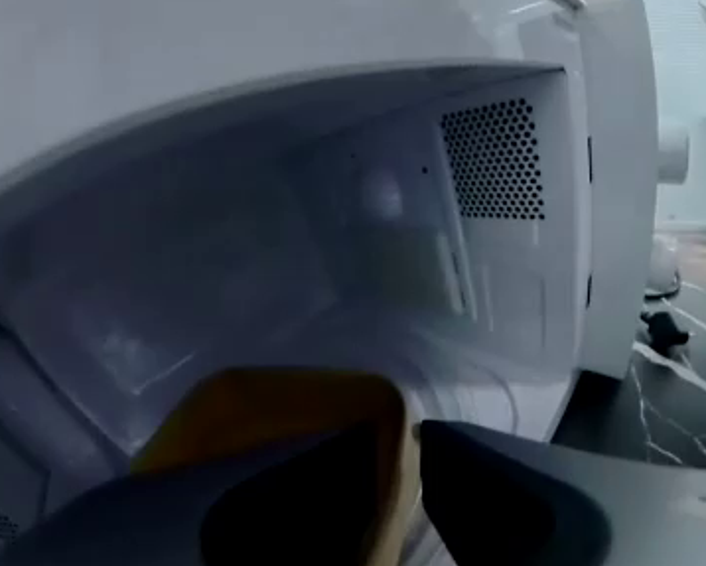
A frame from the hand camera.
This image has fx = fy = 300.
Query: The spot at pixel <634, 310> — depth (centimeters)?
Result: 13.2 centimeters
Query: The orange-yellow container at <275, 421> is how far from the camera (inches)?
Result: 6.7 inches
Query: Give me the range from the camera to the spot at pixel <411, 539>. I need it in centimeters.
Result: 11.6 centimeters
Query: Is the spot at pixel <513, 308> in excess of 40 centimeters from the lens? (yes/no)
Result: no
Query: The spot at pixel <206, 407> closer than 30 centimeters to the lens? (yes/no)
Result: yes
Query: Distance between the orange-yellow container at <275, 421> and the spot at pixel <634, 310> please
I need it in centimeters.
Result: 23.0 centimeters
